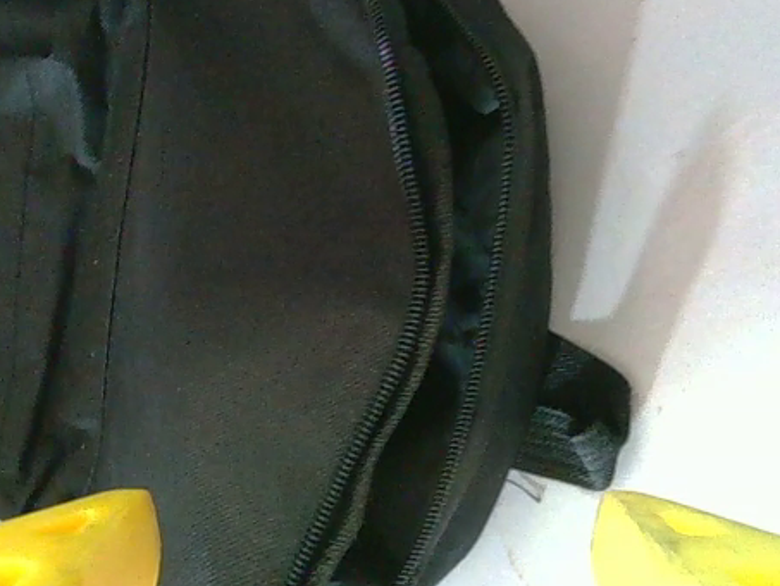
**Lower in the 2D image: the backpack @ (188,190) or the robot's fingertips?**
The robot's fingertips

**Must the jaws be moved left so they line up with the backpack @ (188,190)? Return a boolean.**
True

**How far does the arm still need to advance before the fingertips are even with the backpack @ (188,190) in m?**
0.146 m

